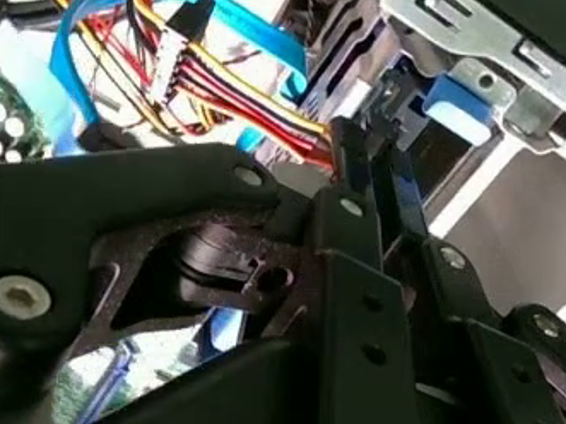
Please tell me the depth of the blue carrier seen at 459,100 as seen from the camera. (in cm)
15.8

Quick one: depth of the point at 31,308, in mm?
70

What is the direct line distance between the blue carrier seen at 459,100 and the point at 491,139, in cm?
2.0

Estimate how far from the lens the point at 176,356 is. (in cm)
38.6

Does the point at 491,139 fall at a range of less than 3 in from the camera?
no

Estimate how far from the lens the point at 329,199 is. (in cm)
12.1

